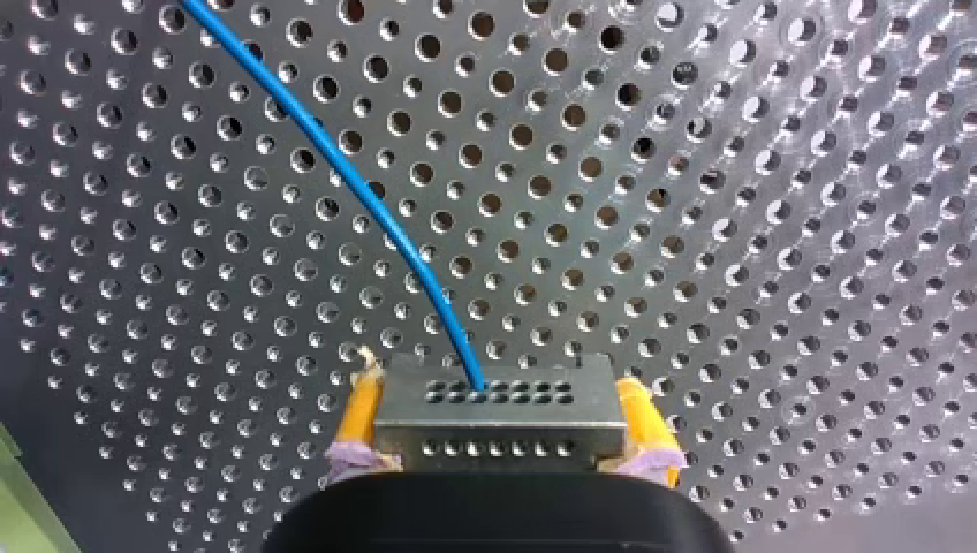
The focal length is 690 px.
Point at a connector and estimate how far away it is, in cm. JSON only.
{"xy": [496, 429], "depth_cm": 11.2}
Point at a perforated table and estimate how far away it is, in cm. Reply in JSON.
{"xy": [750, 231], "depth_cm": 26.4}
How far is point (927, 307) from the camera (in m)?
0.27
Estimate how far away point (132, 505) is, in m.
0.34
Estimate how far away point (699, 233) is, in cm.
26.6
